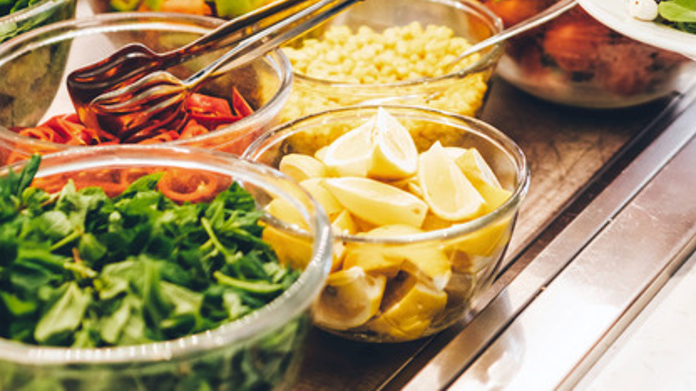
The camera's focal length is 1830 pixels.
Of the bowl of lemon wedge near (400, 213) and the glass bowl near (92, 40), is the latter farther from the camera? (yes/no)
Yes

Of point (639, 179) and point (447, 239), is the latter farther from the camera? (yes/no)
No

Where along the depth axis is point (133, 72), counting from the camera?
Approximately 1125 millimeters.

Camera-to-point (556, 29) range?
1260 millimeters.

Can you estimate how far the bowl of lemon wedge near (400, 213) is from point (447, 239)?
Somewhere around 34 millimeters.

